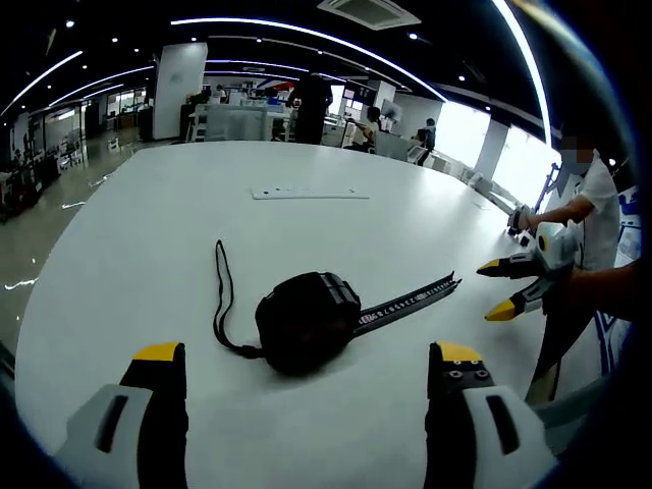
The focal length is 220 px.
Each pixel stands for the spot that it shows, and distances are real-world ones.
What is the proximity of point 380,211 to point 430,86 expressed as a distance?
616.8 centimetres

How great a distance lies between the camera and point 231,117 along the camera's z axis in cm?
123.6

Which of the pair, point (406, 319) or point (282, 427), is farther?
point (406, 319)

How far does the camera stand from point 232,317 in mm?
203

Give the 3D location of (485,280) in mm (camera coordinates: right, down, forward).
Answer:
(372, 72, 361)

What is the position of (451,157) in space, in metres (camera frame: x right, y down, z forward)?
(3.630, -2.415, 4.551)

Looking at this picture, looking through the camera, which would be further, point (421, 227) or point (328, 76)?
point (328, 76)

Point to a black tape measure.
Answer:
(306, 321)

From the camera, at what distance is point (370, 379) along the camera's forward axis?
177mm

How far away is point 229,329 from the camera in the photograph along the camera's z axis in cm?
19.1

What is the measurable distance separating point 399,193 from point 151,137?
566.1 cm

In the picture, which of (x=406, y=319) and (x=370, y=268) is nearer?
(x=406, y=319)

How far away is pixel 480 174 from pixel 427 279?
527.9cm

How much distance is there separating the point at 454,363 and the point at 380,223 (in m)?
0.388

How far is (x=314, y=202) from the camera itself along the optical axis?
1.494 ft

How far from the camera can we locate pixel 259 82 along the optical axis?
5.081 m

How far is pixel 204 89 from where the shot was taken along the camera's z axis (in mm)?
4364

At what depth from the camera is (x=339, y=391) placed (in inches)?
6.43
